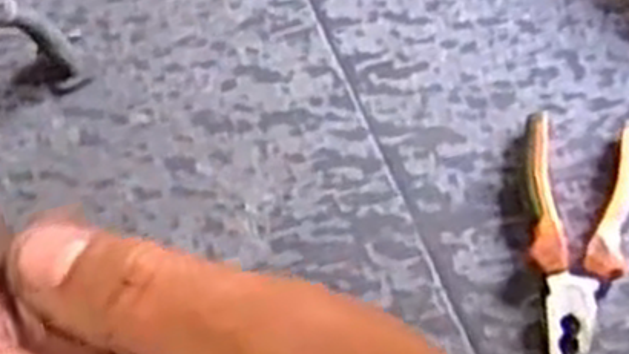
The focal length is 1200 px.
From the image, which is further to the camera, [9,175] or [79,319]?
[9,175]

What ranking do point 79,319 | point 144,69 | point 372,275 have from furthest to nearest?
point 144,69 > point 372,275 > point 79,319

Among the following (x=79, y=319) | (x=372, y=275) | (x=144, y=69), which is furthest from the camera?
(x=144, y=69)

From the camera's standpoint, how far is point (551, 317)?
70.2cm

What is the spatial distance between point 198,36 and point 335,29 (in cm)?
9.6

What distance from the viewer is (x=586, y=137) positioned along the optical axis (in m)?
0.78

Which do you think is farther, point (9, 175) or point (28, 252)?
point (9, 175)

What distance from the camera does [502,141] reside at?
77.9 centimetres

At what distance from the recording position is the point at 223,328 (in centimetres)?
23.3

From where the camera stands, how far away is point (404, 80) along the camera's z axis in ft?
2.66

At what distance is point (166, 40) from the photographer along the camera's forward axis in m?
0.83

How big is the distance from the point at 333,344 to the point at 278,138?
1.820ft

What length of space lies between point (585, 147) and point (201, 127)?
0.25m

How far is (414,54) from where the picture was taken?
0.82 meters

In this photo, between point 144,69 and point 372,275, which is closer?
point 372,275

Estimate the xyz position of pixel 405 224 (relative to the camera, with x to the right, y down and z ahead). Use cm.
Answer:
(5.7, 3.0, 75.2)

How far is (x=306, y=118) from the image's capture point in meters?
0.80

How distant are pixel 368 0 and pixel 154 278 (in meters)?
0.63

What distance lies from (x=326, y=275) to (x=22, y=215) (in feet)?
0.66

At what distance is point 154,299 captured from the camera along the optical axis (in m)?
0.23

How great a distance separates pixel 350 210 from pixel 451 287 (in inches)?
3.17

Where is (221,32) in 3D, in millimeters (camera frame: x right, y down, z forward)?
(-65, -101, 836)

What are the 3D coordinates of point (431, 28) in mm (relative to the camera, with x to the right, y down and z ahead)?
(80, -102, 827)
